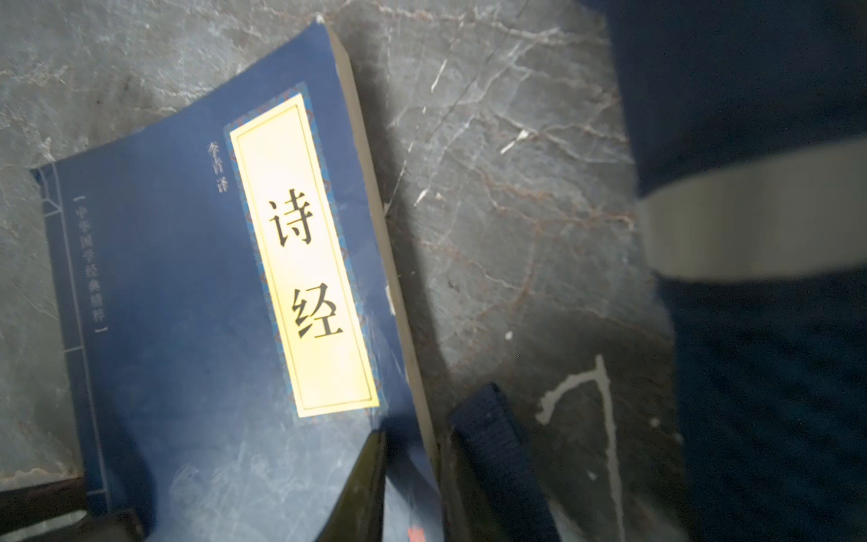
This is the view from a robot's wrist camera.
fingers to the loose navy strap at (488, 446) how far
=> 0.9 inches
